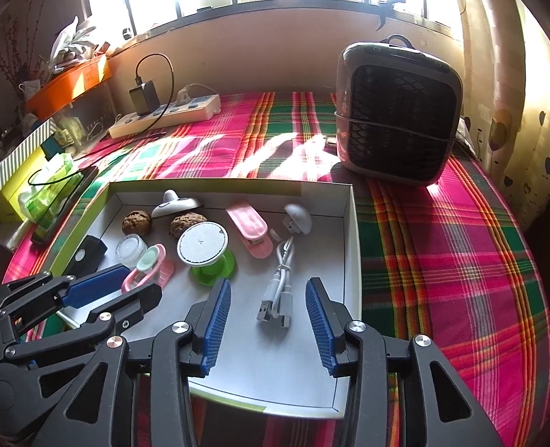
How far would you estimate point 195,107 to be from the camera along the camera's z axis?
1.112 ft

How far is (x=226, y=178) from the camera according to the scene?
17.2 centimetres

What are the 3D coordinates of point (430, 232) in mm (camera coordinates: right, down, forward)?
(138, 7, 167)

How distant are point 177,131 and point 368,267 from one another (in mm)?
351

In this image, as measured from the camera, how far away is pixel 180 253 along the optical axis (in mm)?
133

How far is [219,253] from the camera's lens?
13.1cm

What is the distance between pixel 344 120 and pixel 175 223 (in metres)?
0.16

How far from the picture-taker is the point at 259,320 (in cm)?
13.2

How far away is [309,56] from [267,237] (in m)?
0.43

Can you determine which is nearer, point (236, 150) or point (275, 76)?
point (236, 150)

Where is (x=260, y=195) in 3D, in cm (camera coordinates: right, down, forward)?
(-1.2, -2.2, 17.8)

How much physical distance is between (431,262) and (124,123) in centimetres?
55.0

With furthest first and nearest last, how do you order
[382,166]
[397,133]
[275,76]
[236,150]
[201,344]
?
[275,76] > [236,150] > [382,166] > [397,133] > [201,344]

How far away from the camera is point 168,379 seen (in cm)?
4.8

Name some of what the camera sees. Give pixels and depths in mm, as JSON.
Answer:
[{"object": "plaid cloth", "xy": [452, 256], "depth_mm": 149}]

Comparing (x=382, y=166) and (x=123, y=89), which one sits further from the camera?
(x=123, y=89)

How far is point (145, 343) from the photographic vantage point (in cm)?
6.4

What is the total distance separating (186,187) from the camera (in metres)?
0.18
